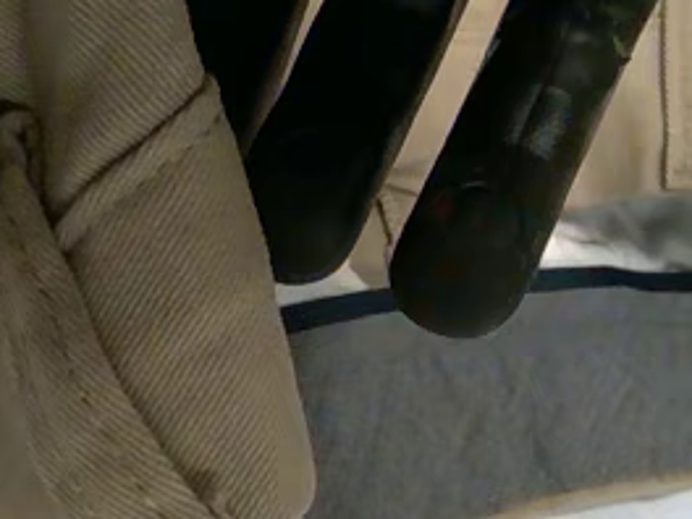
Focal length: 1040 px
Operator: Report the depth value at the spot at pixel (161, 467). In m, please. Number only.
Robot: 0.104
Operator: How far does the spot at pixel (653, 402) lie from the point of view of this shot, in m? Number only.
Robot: 0.226
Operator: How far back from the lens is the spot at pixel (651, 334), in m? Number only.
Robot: 0.234
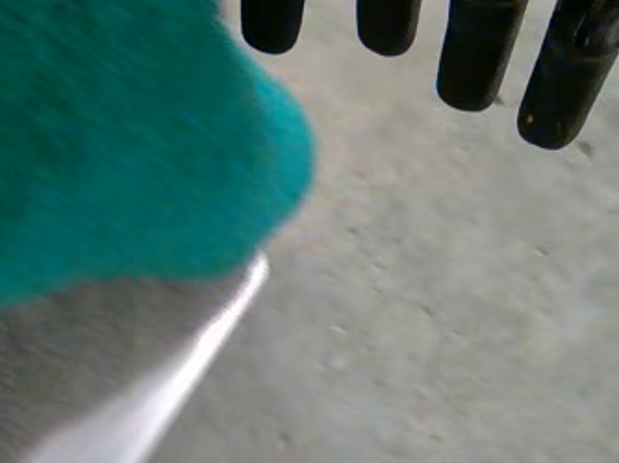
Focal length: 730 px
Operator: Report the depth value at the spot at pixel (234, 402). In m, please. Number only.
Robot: 0.638
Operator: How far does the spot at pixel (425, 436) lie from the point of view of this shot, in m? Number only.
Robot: 0.622
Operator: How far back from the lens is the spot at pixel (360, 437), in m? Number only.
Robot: 0.630
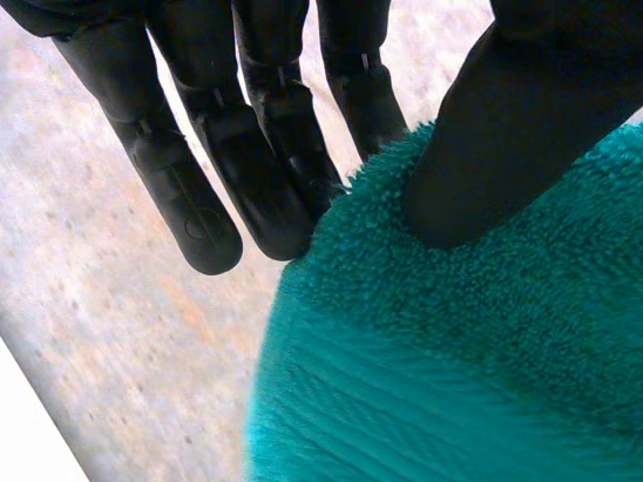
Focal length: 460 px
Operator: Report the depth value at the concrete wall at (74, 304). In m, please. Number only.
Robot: 0.631
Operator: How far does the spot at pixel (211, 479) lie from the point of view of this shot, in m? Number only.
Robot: 0.552
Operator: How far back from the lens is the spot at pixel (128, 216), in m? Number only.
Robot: 0.662
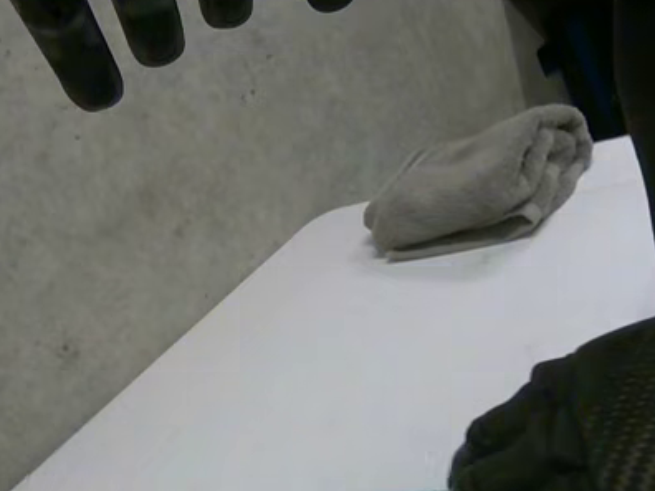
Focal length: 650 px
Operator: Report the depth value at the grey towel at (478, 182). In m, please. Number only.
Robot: 0.582
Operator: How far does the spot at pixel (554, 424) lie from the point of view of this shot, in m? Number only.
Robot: 0.206
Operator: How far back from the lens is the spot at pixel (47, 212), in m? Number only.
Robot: 0.699
